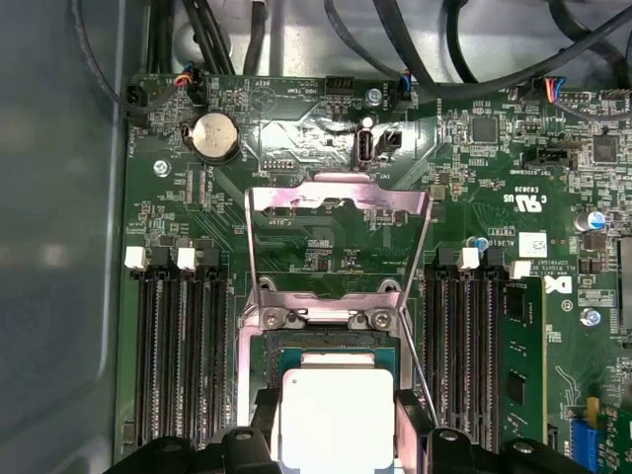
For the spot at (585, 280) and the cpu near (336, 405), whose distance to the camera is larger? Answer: The spot at (585, 280).
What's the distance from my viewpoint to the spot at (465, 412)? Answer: Approximately 17.0 centimetres.
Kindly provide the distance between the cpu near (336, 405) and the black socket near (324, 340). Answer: Approximately 2.5 centimetres.
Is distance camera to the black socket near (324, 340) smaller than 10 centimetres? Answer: No.
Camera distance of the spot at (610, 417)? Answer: Approximately 15.7 centimetres.
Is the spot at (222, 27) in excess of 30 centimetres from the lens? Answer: No.
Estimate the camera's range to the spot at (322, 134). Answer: Approximately 17.8 centimetres.
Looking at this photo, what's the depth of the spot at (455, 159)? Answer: Approximately 18.0 centimetres.
